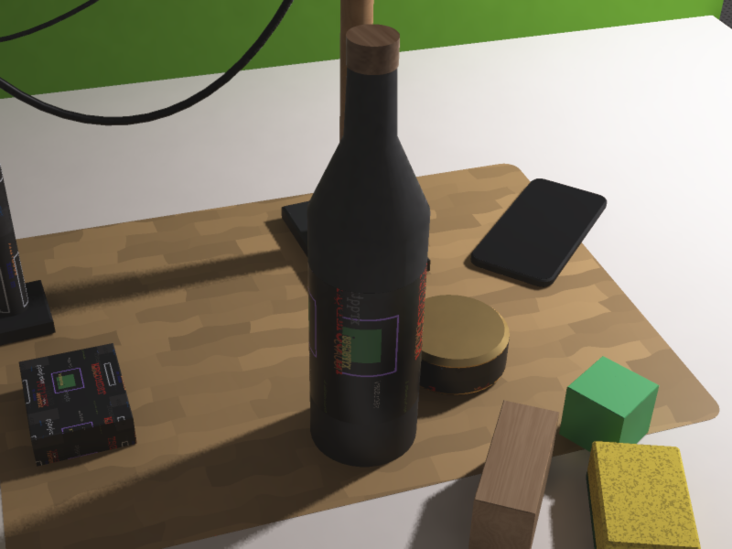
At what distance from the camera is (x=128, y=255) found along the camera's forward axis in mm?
953

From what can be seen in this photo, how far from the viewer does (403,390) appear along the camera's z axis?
2.390 ft

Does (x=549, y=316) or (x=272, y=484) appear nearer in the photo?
(x=272, y=484)

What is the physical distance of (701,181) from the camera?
1.072 metres

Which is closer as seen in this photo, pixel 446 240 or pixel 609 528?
pixel 609 528

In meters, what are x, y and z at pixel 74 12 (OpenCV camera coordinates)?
(-0.200, -0.180, 0.756)

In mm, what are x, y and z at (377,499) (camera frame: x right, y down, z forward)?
(8, 150, 734)

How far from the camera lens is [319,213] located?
2.159ft

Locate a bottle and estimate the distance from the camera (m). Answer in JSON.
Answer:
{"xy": [367, 270], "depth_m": 0.658}

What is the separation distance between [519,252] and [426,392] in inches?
7.55

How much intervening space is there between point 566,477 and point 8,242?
0.442 meters

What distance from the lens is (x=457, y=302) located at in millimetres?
851

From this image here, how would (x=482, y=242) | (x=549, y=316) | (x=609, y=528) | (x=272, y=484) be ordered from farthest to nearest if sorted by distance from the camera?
(x=482, y=242) > (x=549, y=316) > (x=272, y=484) > (x=609, y=528)

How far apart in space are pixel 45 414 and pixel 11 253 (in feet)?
0.467

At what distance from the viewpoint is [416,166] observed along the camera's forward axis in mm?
1085

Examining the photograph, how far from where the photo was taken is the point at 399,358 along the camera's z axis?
70.8 cm

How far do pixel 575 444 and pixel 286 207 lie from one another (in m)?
0.356

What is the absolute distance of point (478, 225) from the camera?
1001 mm
